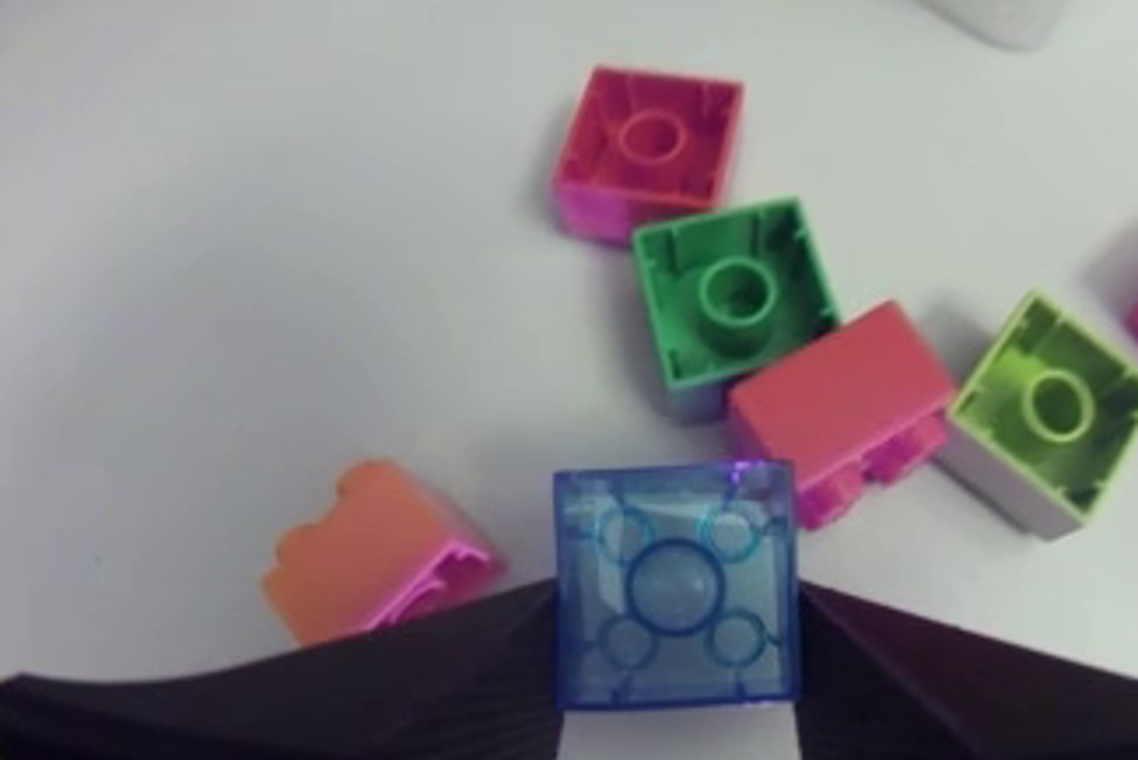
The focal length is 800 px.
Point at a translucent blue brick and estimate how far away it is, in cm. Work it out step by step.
Pixel: (681, 551)
Opposite edges: (674, 468), (680, 710)
Apparent size = √((680 - 674)² + (710 - 468)²) = 242 px
Physical size ≈ 3.1 cm
Distance = focal length × physical size / apparent size = 800 × 3.1 / 242 = 10.2 cm
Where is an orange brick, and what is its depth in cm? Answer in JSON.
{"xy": [376, 544], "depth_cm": 11.5}
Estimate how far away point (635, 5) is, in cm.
19.0
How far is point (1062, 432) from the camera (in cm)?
13.2
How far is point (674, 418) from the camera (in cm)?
15.2
